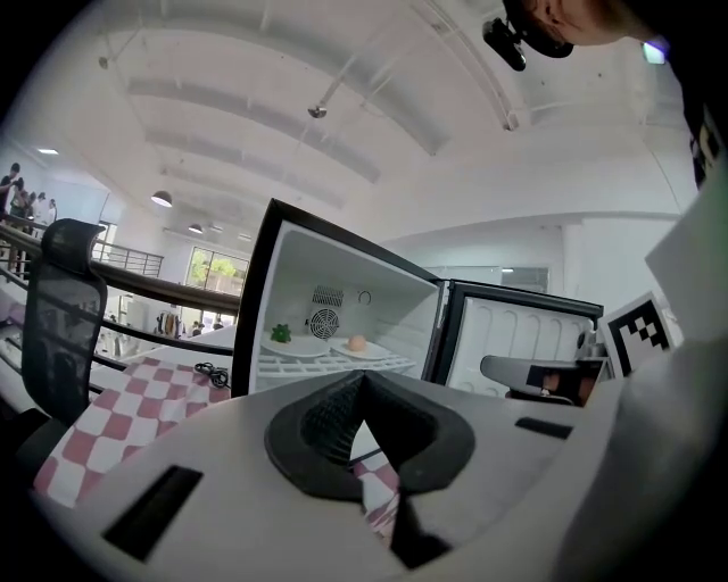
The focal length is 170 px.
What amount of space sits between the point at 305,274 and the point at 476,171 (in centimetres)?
243.9

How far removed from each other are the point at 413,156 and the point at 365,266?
3.065m

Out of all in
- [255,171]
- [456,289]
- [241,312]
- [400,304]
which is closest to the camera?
[241,312]

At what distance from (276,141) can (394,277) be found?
3.335 metres

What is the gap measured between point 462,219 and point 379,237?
1401 mm

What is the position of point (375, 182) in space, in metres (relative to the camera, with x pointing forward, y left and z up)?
(3.210, -0.254, 2.202)

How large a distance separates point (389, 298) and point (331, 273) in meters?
0.197

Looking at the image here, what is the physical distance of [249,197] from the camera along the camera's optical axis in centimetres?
285.6

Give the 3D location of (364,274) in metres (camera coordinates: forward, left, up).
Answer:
(0.369, -0.002, 0.031)

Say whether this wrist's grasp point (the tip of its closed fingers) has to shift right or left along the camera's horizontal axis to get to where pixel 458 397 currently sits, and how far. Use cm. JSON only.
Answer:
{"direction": "right", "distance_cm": 3.8}

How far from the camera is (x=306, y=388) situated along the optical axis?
8.0 cm

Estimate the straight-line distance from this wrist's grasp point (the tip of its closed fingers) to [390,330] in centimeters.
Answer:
38.9

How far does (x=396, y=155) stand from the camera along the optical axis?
7.891ft

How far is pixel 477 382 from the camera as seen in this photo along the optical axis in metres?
0.321

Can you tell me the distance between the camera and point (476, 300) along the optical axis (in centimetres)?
35.0

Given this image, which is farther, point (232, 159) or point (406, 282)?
point (232, 159)

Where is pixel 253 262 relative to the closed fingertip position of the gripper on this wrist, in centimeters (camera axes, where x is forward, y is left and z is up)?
(5.8, 12.9, 8.3)

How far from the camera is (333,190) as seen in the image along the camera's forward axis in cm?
322.2

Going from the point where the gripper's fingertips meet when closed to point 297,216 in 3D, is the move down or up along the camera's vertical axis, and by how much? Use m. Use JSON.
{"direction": "up", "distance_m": 0.141}

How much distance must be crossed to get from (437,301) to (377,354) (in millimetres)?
197

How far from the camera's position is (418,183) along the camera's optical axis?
2.383m

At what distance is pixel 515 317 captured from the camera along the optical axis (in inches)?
12.02

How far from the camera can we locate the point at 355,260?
282mm

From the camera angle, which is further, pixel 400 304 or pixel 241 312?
pixel 400 304

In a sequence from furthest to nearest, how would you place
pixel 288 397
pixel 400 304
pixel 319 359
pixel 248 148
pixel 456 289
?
1. pixel 248 148
2. pixel 400 304
3. pixel 456 289
4. pixel 319 359
5. pixel 288 397

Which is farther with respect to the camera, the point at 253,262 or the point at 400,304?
the point at 400,304

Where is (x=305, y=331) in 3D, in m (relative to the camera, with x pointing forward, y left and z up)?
(0.416, 0.148, -0.109)
